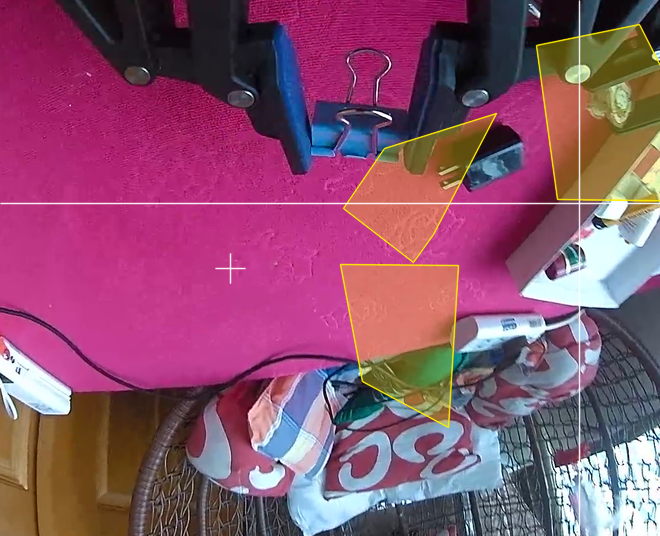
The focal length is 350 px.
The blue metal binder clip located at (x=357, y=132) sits 11 cm from the camera.
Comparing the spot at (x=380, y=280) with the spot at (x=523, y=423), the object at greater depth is the spot at (x=523, y=423).
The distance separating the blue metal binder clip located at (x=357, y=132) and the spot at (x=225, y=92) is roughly 5 cm.
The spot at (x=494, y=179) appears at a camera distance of 20 cm.
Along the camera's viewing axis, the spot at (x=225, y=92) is 7 cm out.
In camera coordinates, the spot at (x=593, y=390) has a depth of 57 cm.
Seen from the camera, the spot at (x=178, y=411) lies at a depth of 40 cm.
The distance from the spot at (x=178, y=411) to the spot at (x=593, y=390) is 78 cm.
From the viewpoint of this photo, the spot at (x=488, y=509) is 76 cm away.
